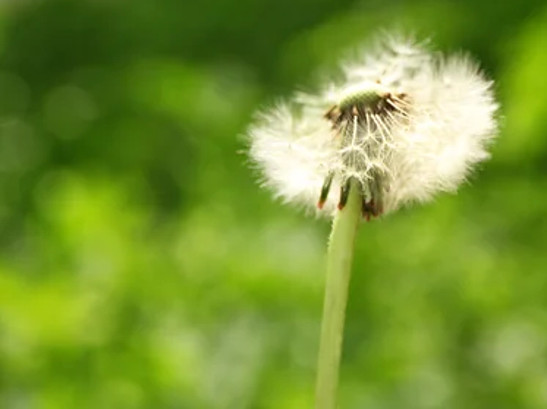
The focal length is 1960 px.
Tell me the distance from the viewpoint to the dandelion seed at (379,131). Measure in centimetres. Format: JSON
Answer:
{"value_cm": 29.3}
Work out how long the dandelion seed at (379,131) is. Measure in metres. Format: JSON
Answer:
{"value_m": 0.039}
